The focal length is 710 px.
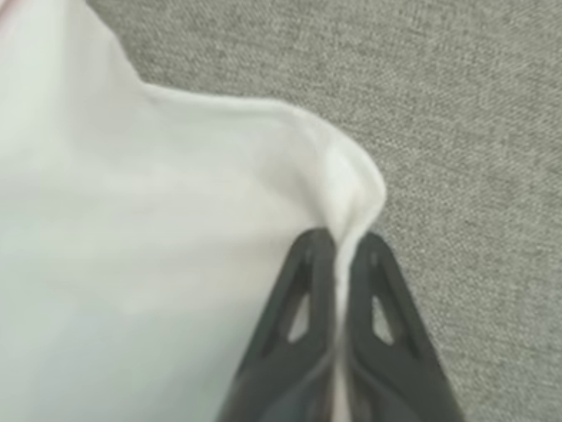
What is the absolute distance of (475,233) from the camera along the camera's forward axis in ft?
0.47

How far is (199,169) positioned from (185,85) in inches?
1.00

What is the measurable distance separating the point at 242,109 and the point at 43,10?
42 millimetres

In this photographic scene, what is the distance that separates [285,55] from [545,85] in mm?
58

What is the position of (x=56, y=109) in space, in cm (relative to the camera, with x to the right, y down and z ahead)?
(-4.1, -1.9, 12.9)

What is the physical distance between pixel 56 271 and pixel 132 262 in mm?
13

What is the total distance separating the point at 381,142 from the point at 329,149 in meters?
0.03

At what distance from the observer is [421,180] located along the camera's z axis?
144 mm

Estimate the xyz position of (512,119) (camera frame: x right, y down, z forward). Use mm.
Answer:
(50, -20, 148)

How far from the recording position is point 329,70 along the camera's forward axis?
0.15 metres

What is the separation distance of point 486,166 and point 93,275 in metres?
0.08

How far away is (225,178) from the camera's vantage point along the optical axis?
125mm

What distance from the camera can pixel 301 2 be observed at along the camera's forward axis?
14.9cm

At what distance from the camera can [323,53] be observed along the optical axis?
147 mm

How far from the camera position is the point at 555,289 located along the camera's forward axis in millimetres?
143

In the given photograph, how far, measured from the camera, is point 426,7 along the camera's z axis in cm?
15.1

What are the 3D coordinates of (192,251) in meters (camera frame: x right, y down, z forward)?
(-0.015, 0.007, 0.124)

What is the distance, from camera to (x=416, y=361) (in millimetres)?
80
